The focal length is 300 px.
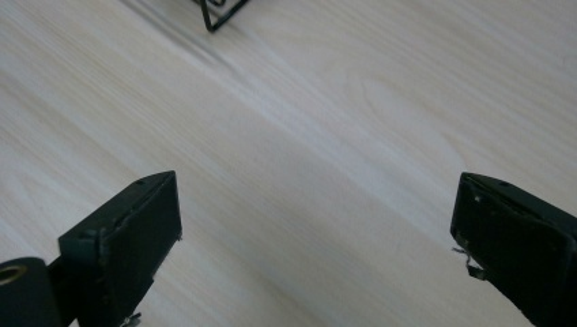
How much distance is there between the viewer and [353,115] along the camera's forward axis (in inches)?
8.21

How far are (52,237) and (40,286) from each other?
0.153 m

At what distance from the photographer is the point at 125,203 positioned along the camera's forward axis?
2.77 inches

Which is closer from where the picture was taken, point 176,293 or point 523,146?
point 176,293

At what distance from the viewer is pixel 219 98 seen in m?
0.205

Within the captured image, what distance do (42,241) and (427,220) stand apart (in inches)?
9.19

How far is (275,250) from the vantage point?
17.8 cm

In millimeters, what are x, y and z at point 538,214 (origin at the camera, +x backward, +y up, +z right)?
(-65, -11, 56)

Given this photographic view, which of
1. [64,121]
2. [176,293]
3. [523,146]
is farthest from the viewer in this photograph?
[523,146]

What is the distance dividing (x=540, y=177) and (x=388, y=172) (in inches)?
4.34

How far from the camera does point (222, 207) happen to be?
18.3 centimetres

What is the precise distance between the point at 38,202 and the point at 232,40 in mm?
163

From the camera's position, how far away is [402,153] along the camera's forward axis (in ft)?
0.666

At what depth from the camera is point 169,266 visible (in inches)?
6.73

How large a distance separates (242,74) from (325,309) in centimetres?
16.3

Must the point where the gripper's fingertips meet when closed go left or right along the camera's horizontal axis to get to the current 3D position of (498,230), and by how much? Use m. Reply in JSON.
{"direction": "right", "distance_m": 0.044}

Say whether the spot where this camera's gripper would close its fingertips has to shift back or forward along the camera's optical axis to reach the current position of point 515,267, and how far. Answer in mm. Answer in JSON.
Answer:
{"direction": "back", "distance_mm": 43}

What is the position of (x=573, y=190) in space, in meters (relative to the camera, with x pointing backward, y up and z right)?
(-0.205, -0.019, 0.199)

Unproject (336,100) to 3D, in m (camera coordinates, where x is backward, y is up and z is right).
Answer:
(-0.211, 0.045, 0.035)

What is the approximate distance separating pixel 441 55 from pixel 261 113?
14.9cm

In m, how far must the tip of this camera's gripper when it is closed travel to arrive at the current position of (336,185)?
0.084

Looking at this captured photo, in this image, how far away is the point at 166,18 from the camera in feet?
0.725

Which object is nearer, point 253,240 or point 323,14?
point 253,240

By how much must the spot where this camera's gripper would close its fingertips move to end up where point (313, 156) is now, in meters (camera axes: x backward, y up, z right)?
(-0.085, 0.011, 0.008)

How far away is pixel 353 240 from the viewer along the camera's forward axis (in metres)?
0.183

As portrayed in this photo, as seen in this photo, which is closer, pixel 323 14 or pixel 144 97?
pixel 144 97

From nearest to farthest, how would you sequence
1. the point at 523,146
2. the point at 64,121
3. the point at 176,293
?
the point at 176,293
the point at 64,121
the point at 523,146
